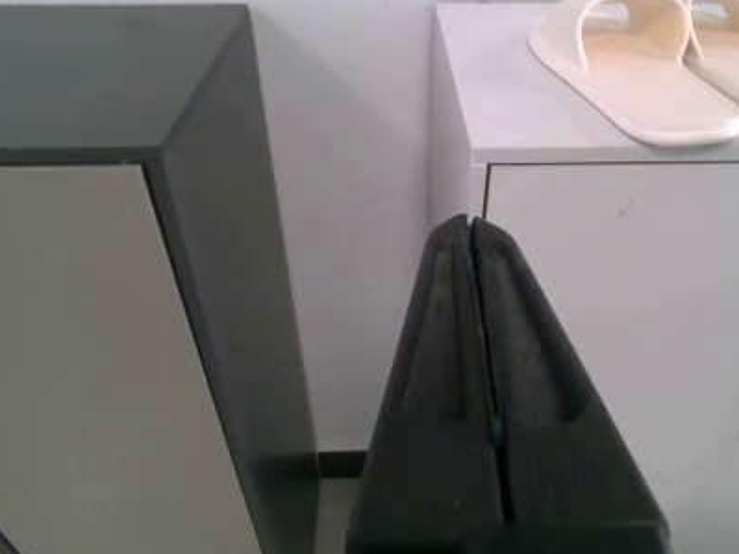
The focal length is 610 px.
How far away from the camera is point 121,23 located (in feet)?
1.747

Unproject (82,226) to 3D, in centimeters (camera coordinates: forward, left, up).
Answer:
(37.6, 17.0, 3.0)

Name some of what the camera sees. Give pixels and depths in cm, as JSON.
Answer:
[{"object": "cream slippers", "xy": [691, 60], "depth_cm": 45.3}]

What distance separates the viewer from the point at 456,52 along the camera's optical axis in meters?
0.488

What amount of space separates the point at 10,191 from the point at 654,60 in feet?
1.461

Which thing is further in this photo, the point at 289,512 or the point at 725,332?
the point at 289,512

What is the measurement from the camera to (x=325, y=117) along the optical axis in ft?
2.128

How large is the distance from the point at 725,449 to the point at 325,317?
1.603 feet

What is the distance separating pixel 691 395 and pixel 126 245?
48.9 cm

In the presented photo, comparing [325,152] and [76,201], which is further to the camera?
[325,152]

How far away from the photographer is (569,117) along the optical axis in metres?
0.406

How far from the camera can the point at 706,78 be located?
0.435 meters

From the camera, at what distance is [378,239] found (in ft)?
2.393

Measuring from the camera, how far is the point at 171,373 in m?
0.458

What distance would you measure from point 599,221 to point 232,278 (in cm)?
28.8

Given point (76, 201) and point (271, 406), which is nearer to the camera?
point (76, 201)

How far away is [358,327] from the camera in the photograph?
2.679 feet

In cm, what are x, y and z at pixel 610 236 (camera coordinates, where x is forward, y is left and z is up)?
(42.4, -17.4, 2.9)
